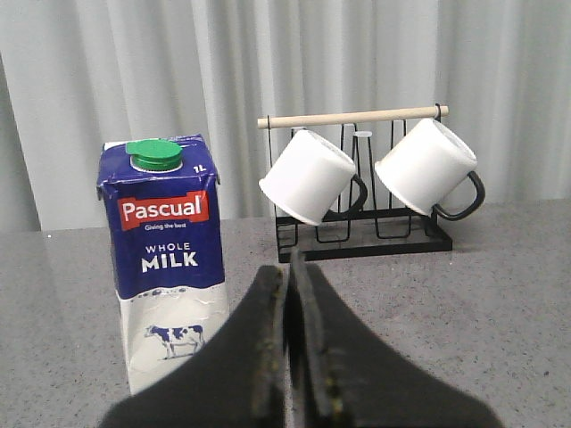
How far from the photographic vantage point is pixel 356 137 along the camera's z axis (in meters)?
0.62

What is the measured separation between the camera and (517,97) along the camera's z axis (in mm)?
687

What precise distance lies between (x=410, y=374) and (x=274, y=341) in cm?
2.2

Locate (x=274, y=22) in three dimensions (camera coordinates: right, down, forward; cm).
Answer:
(-1.7, -25.1, 63.9)

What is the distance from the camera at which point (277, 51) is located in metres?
0.65

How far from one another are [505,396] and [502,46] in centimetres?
51.8

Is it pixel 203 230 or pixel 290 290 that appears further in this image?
pixel 203 230

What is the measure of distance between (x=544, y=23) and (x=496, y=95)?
0.388 feet

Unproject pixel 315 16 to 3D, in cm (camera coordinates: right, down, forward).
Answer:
(4.4, -26.7, 65.7)

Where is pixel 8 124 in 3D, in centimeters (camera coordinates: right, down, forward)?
(-43.7, -11.3, 70.0)

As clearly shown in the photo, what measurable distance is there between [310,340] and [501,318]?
16.72 inches

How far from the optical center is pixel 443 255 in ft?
1.85

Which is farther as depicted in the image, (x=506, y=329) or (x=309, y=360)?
(x=506, y=329)

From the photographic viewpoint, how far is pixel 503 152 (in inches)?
28.03

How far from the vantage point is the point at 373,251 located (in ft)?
1.89

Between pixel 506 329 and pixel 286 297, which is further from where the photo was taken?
pixel 506 329

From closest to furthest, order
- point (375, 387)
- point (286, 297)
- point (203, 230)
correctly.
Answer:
point (375, 387), point (286, 297), point (203, 230)

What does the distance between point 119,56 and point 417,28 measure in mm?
437

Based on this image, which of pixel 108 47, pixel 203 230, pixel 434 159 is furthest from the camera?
pixel 108 47

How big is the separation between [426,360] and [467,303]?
4.23 inches

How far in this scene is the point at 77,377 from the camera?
0.39 m

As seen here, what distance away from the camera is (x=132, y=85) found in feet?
2.16

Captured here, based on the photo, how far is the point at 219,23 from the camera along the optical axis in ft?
2.10
